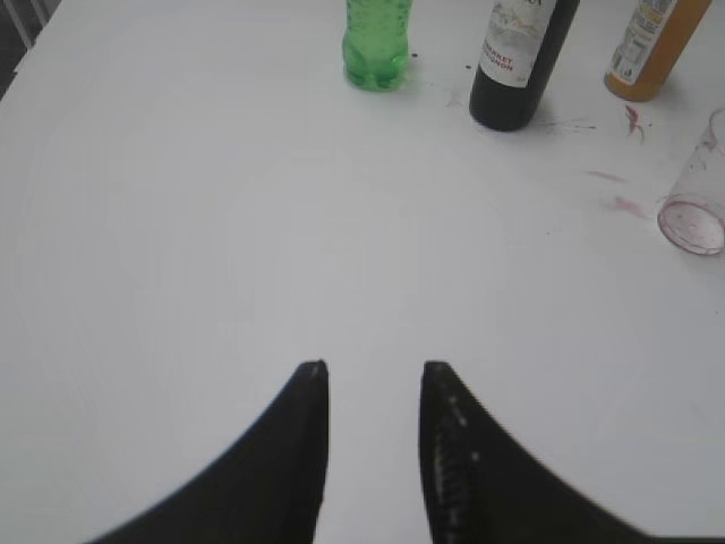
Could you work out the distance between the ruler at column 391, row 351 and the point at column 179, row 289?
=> not in frame
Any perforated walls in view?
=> no
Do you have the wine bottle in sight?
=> yes
